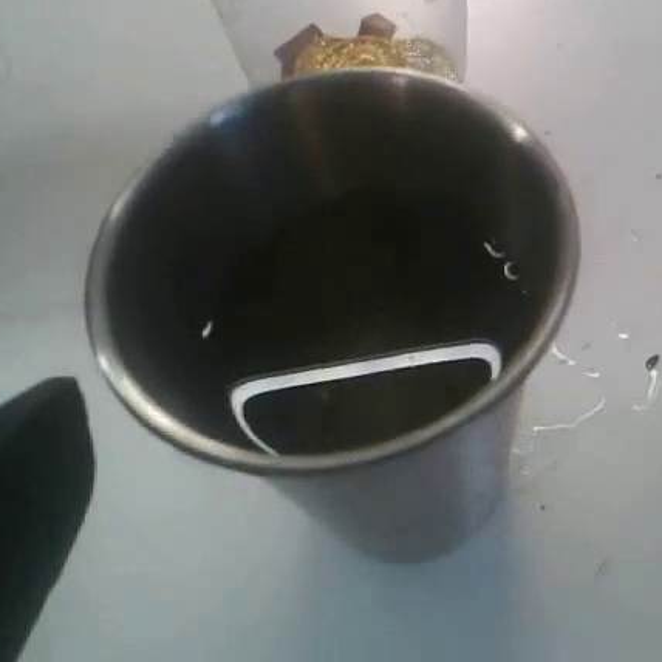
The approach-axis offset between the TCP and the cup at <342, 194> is 8.0 cm.
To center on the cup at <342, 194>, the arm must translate left.
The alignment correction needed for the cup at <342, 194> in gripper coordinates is 1.3 cm to the left and 2.3 cm up.
